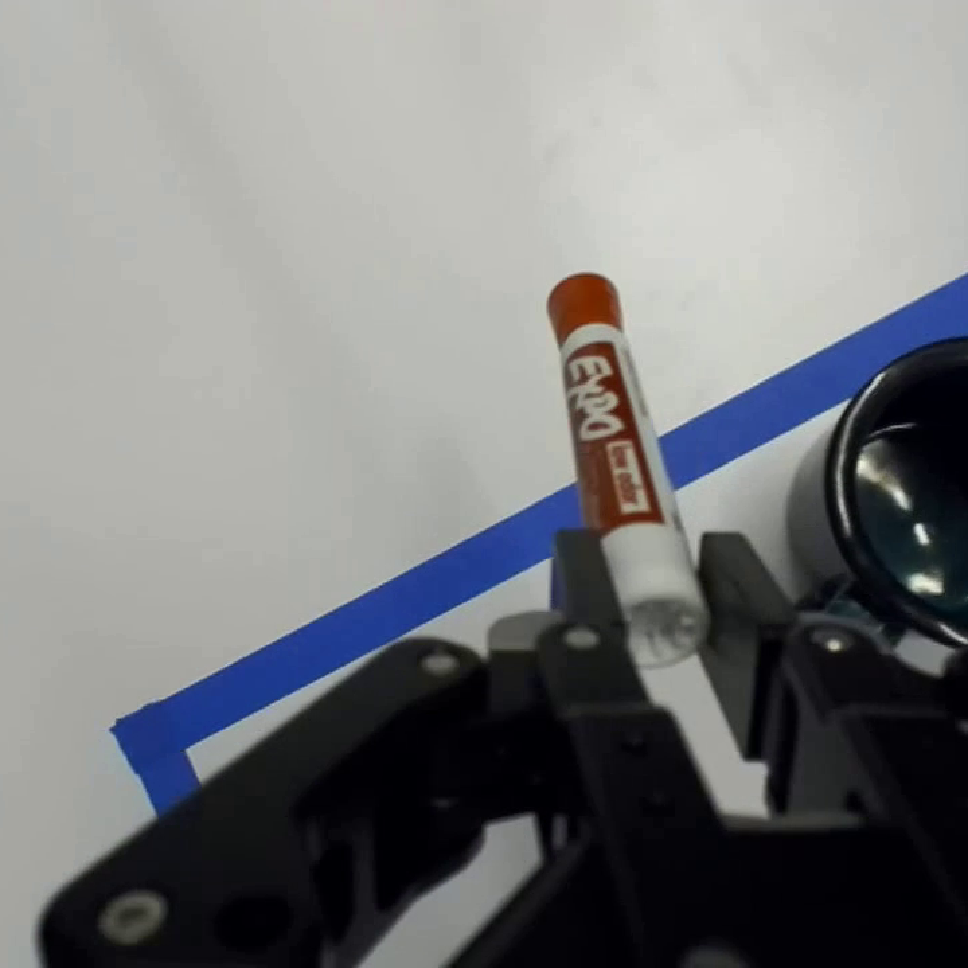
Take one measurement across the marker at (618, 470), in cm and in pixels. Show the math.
Actual span ≈ 1.7 cm
Edges: (577, 482), (662, 458)
Apparent span = √((662 - 577)² + (482 - 458)²) = 88 px
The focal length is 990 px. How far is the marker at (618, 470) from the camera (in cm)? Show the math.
Depth = focal length × actual span / apparent span = 990 × 1.7 / 88 = 19.1 cm
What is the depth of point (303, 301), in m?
0.459
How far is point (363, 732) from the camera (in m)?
0.106
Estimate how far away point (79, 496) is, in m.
0.462
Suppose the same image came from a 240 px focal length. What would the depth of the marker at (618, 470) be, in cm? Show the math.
Depth = focal length × actual span / apparent span = 240 × 1.7 / 88 = 4.6 cm
